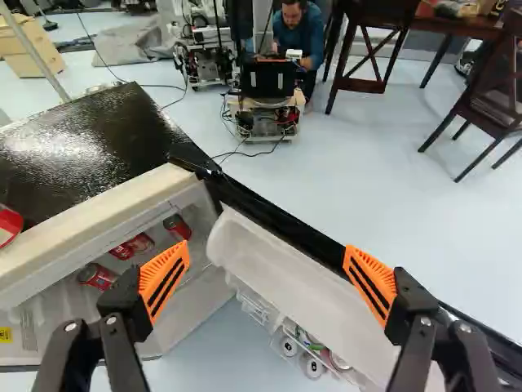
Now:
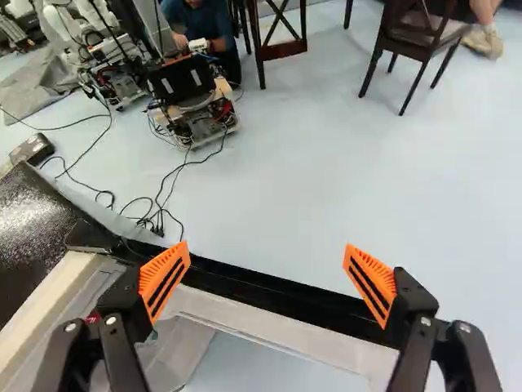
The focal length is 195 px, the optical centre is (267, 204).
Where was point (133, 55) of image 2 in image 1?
[226, 47]
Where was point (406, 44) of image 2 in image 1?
[484, 117]
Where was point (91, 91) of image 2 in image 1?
[180, 64]
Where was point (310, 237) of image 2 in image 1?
hidden
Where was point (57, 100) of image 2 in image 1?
[144, 62]
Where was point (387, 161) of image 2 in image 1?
[431, 219]
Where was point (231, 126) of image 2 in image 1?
[289, 135]
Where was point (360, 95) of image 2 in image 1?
[419, 150]
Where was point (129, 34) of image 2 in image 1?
[230, 29]
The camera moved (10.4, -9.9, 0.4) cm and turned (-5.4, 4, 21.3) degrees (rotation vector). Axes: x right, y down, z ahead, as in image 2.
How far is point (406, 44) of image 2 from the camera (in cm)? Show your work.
In image 1: (484, 117)
Lens distortion: too large to triangulate
Estimated depth ≈ 110.2 cm
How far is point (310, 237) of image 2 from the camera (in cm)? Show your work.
In image 1: hidden, so can't triangulate
Estimated depth ≈ 106.2 cm
